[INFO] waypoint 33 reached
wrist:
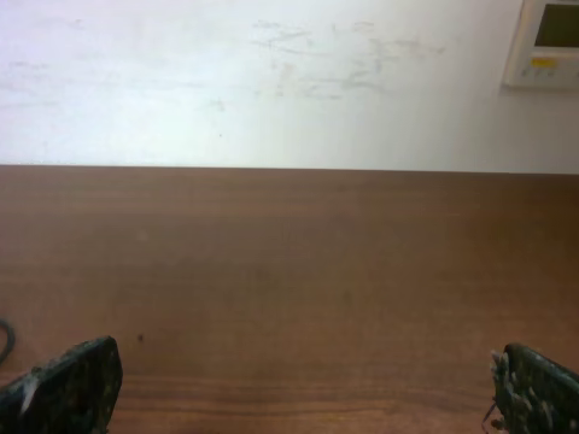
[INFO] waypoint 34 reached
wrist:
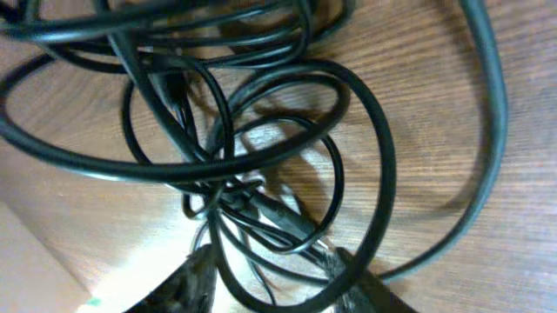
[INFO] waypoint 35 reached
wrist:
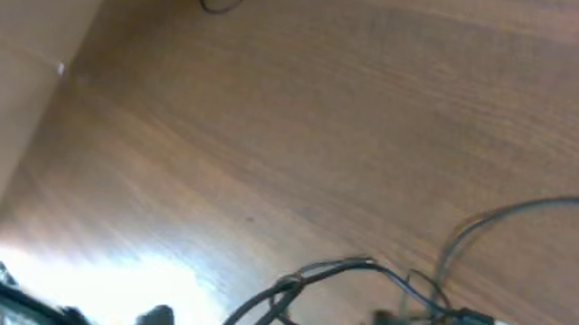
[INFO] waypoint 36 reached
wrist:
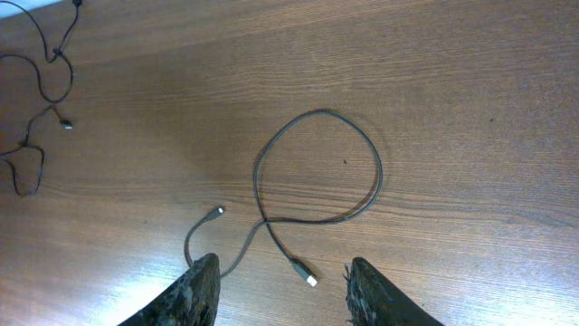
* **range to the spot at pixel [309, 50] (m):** 0.426
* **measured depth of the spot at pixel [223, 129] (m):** 0.474
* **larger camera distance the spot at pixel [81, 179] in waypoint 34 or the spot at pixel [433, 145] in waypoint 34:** spot at pixel [81, 179] in waypoint 34
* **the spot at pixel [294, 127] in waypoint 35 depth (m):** 0.557
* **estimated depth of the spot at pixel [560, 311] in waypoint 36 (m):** 0.319
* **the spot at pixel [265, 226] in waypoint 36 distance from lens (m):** 0.447
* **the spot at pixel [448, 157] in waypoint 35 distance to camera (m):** 0.451
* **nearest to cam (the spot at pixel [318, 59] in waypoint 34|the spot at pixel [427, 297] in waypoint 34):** spot at pixel [318, 59] in waypoint 34
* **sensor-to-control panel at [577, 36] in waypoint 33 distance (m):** 0.513
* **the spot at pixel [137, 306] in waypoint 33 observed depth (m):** 0.350
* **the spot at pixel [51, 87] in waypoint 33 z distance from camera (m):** 0.564
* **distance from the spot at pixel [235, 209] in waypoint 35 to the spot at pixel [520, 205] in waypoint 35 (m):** 0.327
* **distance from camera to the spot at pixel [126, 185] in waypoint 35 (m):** 0.693
